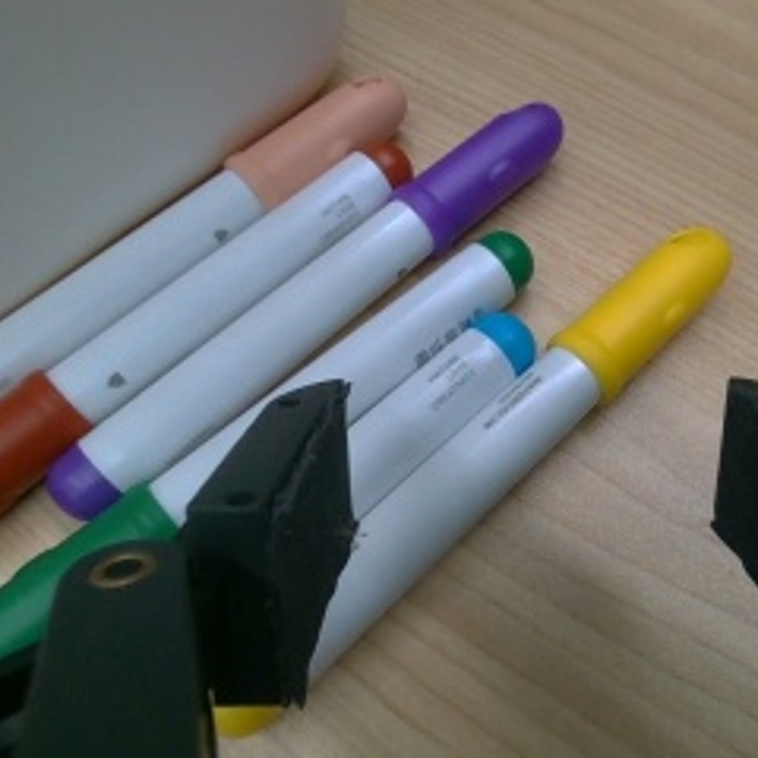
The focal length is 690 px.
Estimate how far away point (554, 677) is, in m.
0.12
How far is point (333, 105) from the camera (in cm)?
15.9
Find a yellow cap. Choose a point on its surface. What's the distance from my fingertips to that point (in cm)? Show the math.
Where the fingertips would meet: pixel (529, 419), depth ≈ 11.2 cm
Yellow cap: pixel (655, 298), depth ≈ 13.9 cm
Forward = object depth − fingertip depth = 13.9 − 11.2 = 2.7 cm
Right of the fingertips ≈ 2.7 cm
Down from the fingertips ≈ -2.3 cm
Distance = √(forward² + right² + down²) = √(2.7² + 2.7² + (-2.3)²) = 4.5 cm
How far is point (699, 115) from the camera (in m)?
0.18
